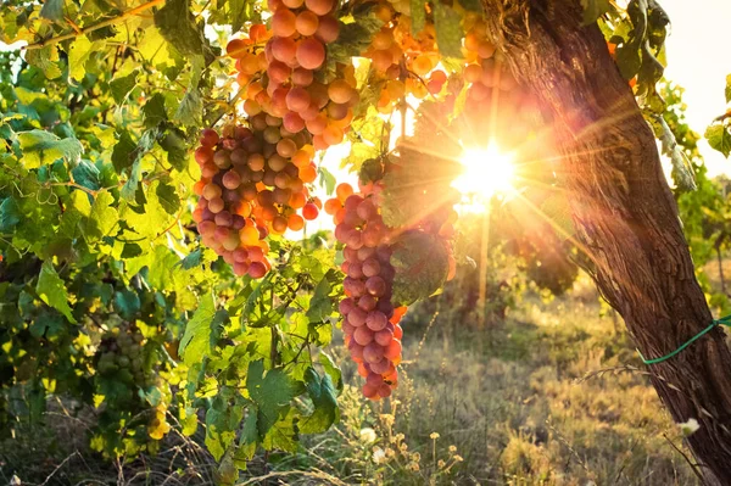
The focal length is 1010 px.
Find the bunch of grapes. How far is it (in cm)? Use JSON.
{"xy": [367, 289], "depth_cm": 100.2}
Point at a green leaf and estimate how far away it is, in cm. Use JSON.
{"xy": [269, 394], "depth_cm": 104.9}
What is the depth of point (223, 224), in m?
1.033
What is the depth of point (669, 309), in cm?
95.5
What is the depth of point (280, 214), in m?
1.080
